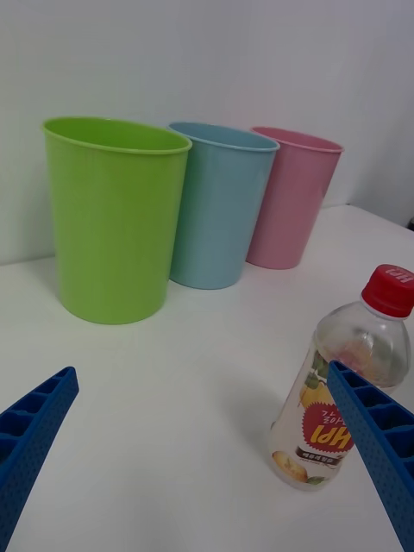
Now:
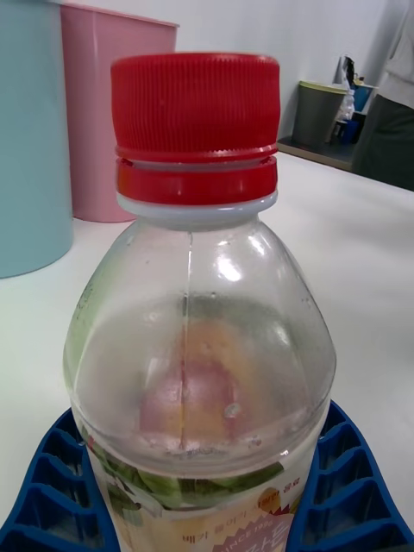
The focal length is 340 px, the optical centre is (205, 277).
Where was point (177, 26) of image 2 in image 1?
[341, 151]
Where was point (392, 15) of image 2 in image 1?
out of view
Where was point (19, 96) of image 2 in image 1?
[246, 194]
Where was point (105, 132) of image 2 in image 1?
[279, 211]
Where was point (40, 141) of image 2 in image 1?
[247, 217]
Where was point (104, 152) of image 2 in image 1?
[275, 222]
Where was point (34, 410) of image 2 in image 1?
[219, 363]
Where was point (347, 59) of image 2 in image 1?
out of view
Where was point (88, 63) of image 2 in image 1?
[280, 171]
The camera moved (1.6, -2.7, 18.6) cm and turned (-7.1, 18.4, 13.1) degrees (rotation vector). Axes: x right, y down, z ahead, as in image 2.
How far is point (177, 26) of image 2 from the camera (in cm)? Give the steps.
Match in image 1: (341, 151)
Lens distortion: small
Corrected for the turn = (341, 151) rotated by (7.1, -18.4, -13.1) degrees = (194, 94)
Disparity in y = 94 - 26 = 68 px
Pixels from centre = 94 - 277 = -183 px
Depth = (focal length × move down - pixels from centre × move ahead) / disparity = (340 × (-2.7) - (-183) × 18.6) / 68 = (-918 - (-3403.8)) / 68 = 2485.8 / 68 = 36.6 cm
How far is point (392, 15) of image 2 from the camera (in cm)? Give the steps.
Match in image 1: out of view, so can't triangulate
Estimated depth ≈ 291.7 cm
